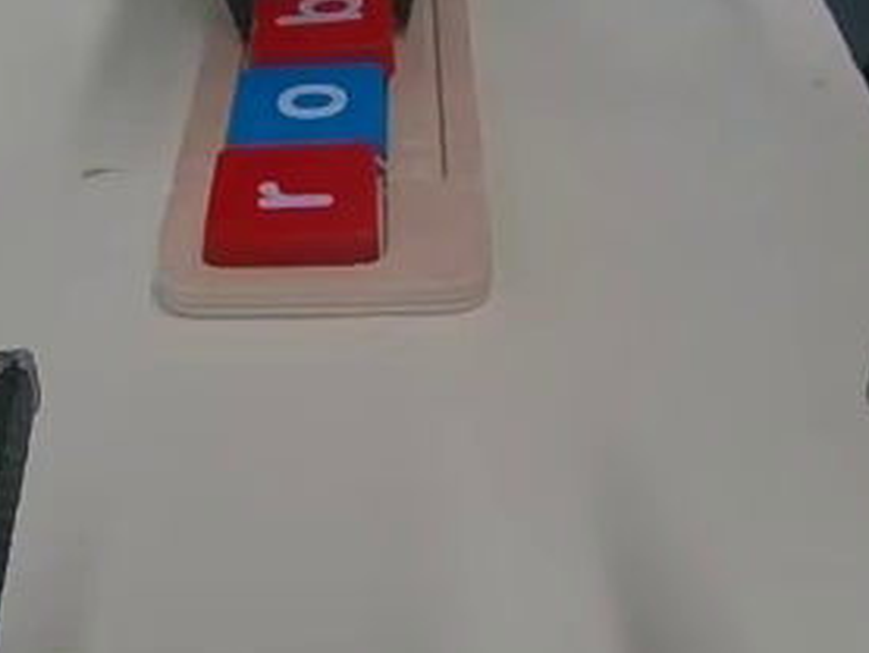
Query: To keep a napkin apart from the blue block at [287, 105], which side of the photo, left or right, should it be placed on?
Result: right
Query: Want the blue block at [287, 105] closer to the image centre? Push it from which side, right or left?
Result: left
